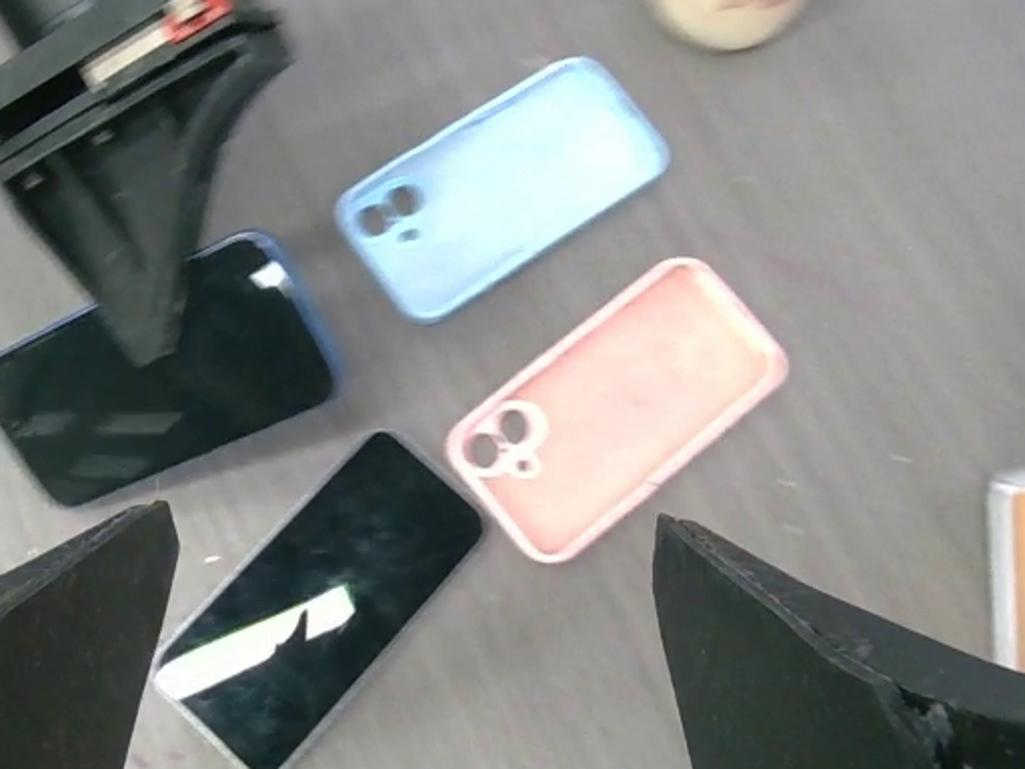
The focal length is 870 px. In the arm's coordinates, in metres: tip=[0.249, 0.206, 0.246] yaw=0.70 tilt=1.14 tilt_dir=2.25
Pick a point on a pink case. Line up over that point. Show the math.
Pink case: at (665, 369)
Going straight down, the gripper lands at: (388, 610)
Offset right in the image ≈ 0.127 m
Offset up in the image ≈ 0.112 m
Image right, in the arm's axes = (cos(yaw), sin(yaw)) = (cos(0.70), sin(0.70)) = (0.765, 0.644)
Image up, in the arm's axes = (-sin(yaw), cos(yaw)) = (-0.644, 0.765)
Move = offset right × image right + offset up × image up = 0.127 × (0.765, 0.644) + 0.112 × (-0.644, 0.765) = (0.025, 0.167) m
Target = tip + move = (0.249, 0.206) + (0.025, 0.167) = (0.274, 0.373) m
Distance to move = √(0.025² + 0.167²) = 0.169 m
Lined up before the move (within 0.02 m)? 0.169 ≥ 0.02, so no
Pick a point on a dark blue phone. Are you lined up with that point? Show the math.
Dark blue phone: at (105, 421)
Going straight down, the gripper lands at: (388, 610)
Offset right in the image ≈ -0.115 m
Offset up in the image ≈ 0.070 m
Image right, in the arm's axes = (cos(yaw), sin(yaw)) = (cos(0.70), sin(0.70)) = (0.765, 0.644)
Image up, in the arm's axes = (-sin(yaw), cos(yaw)) = (-0.644, 0.765)
Move = offset right × image right + offset up × image up = -0.115 × (0.765, 0.644) + 0.070 × (-0.644, 0.765) = (-0.133, -0.021) m
Target = tip + move = (0.249, 0.206) + (-0.133, -0.021) = (0.116, 0.185) m
Distance to move = √((-0.133)² + (-0.021)²) = 0.135 m
Lined up (within 0.02 m)? 0.135 ≥ 0.02, so no
